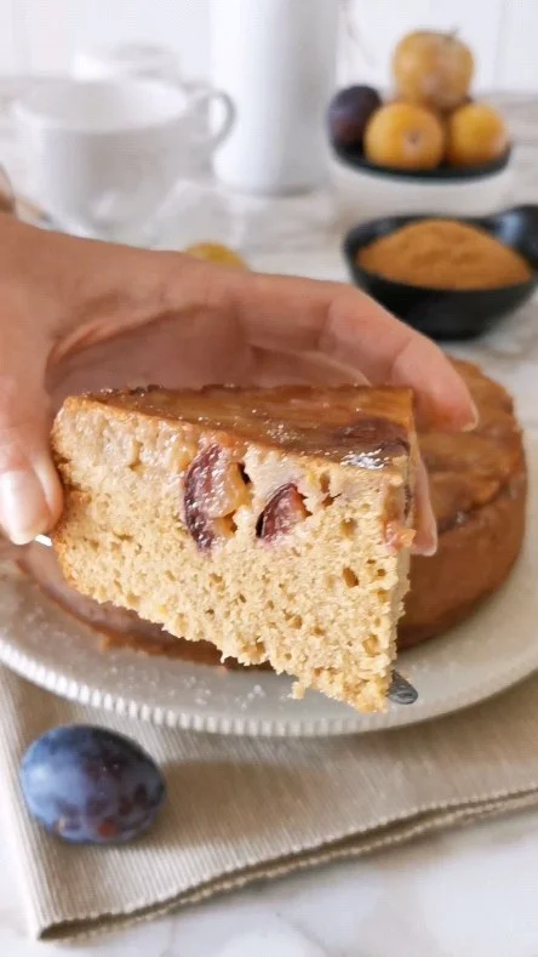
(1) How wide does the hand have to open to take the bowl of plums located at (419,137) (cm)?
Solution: about 10.4 cm
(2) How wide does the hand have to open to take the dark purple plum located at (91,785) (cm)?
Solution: about 4.7 cm
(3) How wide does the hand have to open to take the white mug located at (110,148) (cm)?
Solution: about 10.5 cm
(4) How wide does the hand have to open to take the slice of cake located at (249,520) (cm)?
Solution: about 8.5 cm
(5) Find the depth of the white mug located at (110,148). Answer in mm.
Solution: about 746 mm
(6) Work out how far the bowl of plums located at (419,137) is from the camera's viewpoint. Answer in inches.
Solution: about 31.6 in
